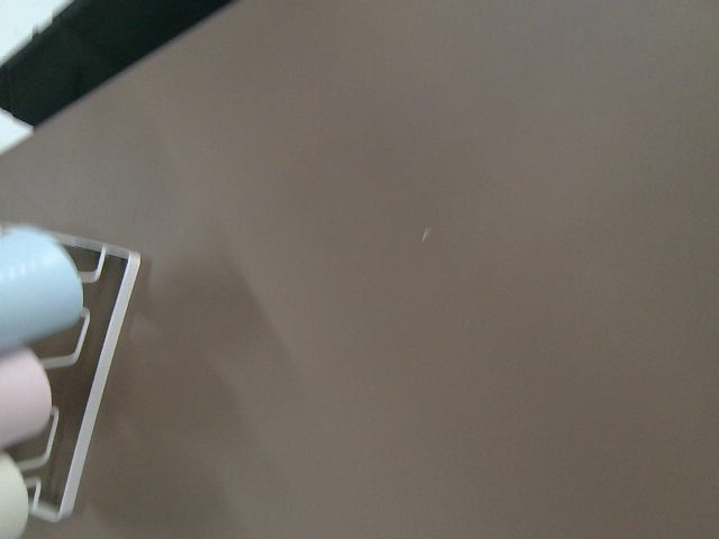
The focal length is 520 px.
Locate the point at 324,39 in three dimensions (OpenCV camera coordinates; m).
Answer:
(-0.033, -0.212, 0.477)

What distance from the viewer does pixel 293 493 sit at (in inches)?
16.06

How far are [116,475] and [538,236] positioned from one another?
1.303 ft

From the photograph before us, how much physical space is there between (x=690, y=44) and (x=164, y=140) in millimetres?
457

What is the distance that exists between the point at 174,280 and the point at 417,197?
222 mm

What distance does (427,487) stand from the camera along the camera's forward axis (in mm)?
392

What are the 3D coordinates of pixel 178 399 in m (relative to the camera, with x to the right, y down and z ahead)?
(-0.152, 0.106, 0.438)

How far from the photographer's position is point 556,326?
398 mm

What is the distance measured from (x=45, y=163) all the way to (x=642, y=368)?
0.55m

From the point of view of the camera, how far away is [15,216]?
0.50 meters

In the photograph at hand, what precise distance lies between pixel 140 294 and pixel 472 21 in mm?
377

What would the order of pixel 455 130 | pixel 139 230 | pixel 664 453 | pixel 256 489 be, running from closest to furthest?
pixel 664 453 < pixel 256 489 < pixel 455 130 < pixel 139 230

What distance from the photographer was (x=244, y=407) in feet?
1.40

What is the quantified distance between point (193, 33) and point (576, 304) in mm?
425

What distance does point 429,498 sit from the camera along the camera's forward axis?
0.39 m

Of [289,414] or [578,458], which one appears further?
[289,414]

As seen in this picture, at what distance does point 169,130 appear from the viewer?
19.16 inches

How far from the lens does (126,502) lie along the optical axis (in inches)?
16.88

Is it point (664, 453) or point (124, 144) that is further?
point (124, 144)

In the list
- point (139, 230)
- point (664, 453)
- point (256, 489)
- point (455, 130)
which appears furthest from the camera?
point (139, 230)

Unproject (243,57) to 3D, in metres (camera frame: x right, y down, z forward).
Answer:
(-0.109, -0.200, 0.487)

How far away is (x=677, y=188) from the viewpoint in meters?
0.40

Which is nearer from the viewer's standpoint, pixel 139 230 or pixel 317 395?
pixel 317 395
